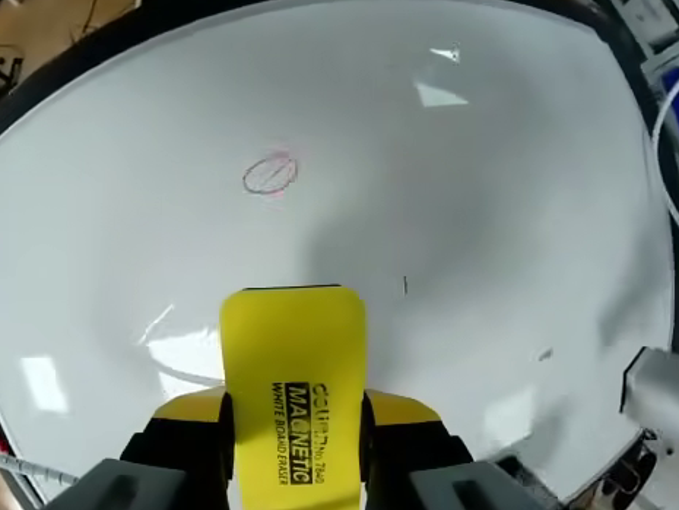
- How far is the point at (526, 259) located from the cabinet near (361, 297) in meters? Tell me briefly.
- I can't tell, because I don't see any cabinet.
- Where in the image do you see a red circle, and how far from the camera (in meters)?
- (270, 174), 0.181 m
- Where in the image can you see the yellow eraser?
- (292, 357)
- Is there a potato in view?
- No
